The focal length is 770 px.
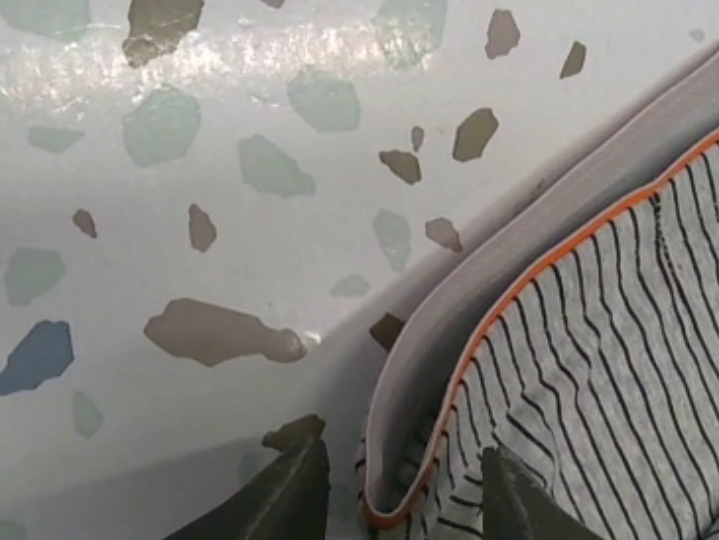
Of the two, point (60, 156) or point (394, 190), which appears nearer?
point (60, 156)

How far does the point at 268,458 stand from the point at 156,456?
22mm

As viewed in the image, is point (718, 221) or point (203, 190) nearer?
point (203, 190)

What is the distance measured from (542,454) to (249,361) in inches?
2.98

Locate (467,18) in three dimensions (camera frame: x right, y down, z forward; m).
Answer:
(0.024, -0.054, 0.168)

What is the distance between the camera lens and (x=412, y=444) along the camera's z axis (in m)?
0.168

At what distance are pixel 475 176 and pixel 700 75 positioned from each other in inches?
2.84

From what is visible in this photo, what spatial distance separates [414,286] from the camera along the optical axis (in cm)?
16.9

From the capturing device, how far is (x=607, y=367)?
0.618 ft

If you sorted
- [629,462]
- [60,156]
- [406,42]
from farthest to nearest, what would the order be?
[629,462] → [406,42] → [60,156]

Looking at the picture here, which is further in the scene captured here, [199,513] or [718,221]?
[718,221]

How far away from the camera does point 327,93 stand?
0.158 meters

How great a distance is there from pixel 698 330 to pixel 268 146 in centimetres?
12.3

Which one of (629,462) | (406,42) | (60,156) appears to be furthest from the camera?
(629,462)

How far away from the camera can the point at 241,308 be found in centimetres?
15.4

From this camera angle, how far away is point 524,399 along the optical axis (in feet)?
0.582

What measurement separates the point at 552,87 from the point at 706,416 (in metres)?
0.099

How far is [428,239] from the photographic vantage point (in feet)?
0.554

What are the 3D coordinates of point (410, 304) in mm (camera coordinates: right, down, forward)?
(11, 8, 169)

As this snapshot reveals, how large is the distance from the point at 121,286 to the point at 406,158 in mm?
63

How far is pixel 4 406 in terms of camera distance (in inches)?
5.50

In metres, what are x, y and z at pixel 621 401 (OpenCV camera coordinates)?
(0.068, 0.034, 0.191)

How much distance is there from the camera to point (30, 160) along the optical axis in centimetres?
13.8
